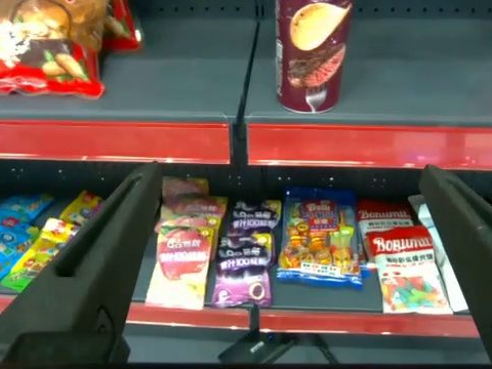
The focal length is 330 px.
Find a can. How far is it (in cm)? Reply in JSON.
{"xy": [313, 21], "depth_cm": 27.5}
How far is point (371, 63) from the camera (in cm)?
41.6
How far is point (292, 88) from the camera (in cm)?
32.1
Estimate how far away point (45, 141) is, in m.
0.352
